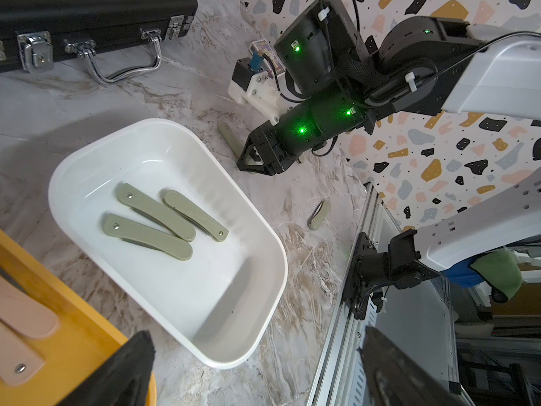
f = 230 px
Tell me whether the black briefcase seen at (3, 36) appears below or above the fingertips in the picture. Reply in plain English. In the picture, the black briefcase seen at (3, 36) is above the fingertips.
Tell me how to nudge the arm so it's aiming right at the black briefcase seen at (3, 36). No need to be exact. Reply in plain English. 222 millimetres to the left and 126 millimetres up, roughly.
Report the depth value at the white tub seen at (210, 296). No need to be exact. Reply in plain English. Roughly 289 millimetres.
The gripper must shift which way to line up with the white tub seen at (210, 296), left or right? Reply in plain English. Pretty sure it's left.
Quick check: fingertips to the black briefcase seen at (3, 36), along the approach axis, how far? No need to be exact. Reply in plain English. I'd say 181 millimetres.
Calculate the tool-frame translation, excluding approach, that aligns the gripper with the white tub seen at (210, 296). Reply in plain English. The in-plane displacement from the gripper axis to the white tub seen at (210, 296) amounts to 59 millimetres to the left and 133 millimetres down.
